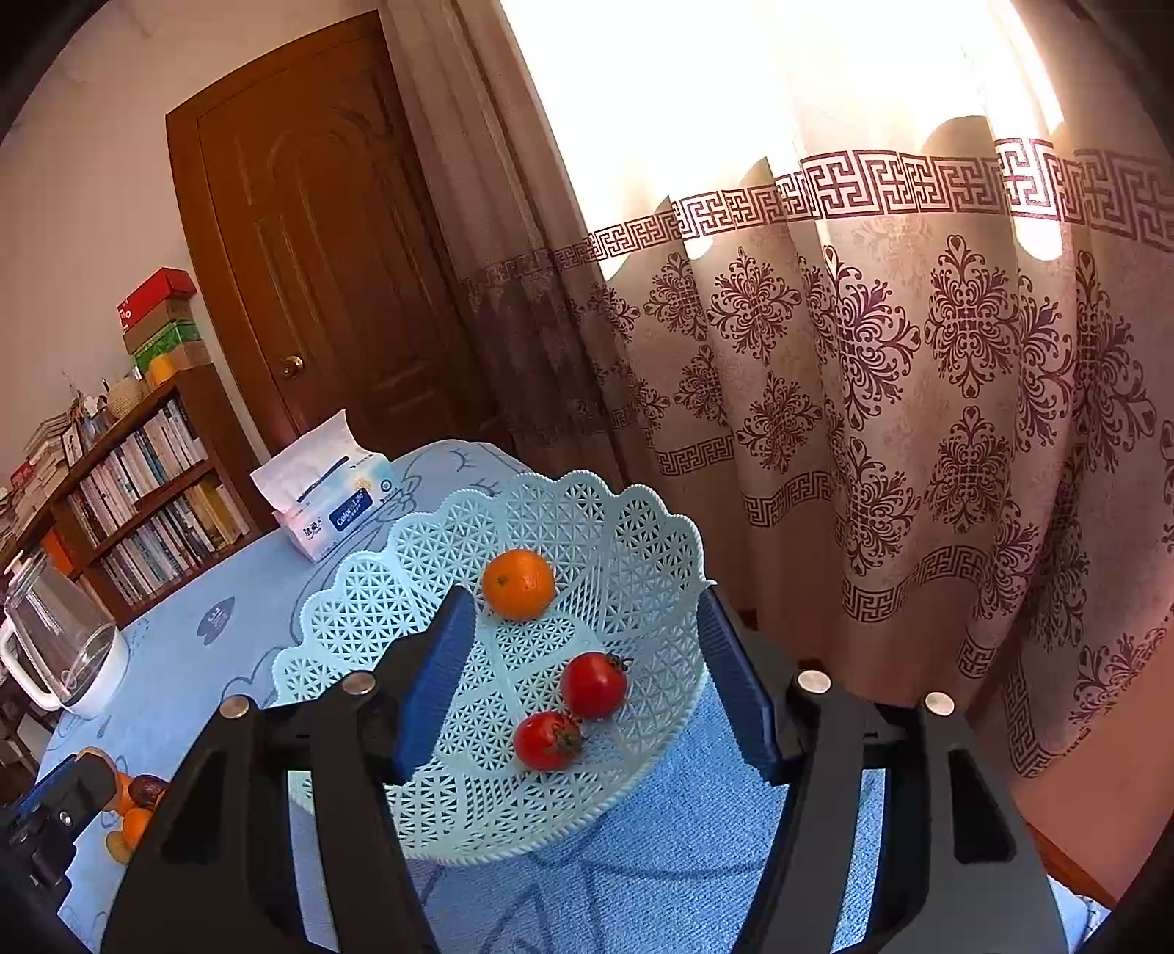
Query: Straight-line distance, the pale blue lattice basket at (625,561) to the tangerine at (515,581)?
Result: Best guess: 2 inches.
